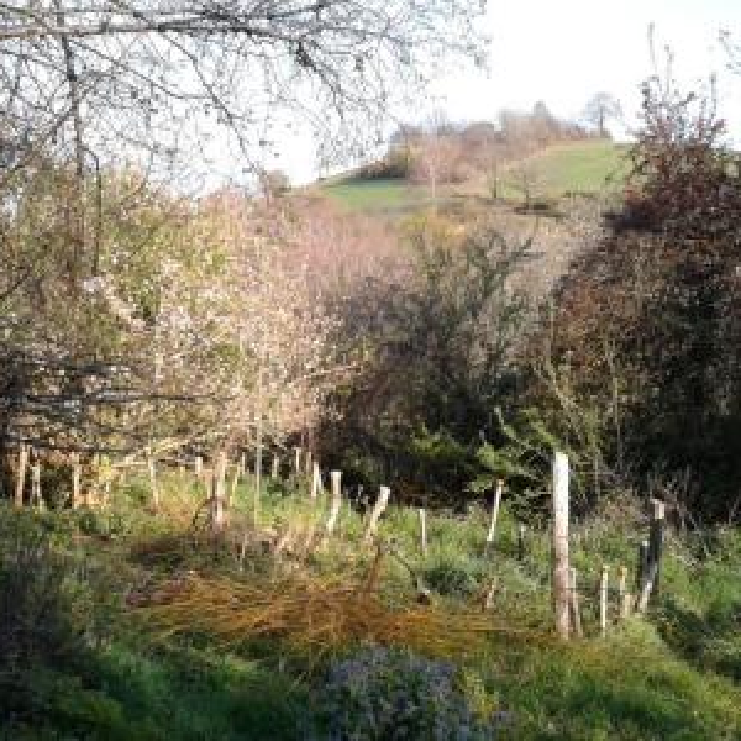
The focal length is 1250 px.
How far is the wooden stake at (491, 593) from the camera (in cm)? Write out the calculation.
Edges: (494, 576), (486, 611)
Real size: about 25.5 cm
Size in pixels = sqrt((494 - 486)^2 + (611 - 576)^2) = 36 px
Distance = focal length * real size / size in pixels = 1250 * 25.5 / 36 = 885.4 cm
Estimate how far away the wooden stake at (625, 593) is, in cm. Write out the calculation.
Edges: (625, 566), (625, 618)
Real size: about 36.7 cm
Size in pixels = 618 - 566 = 52 px
Distance = focal length * real size / size in pixels = 1250 * 36.7 / 52 = 882.2 cm
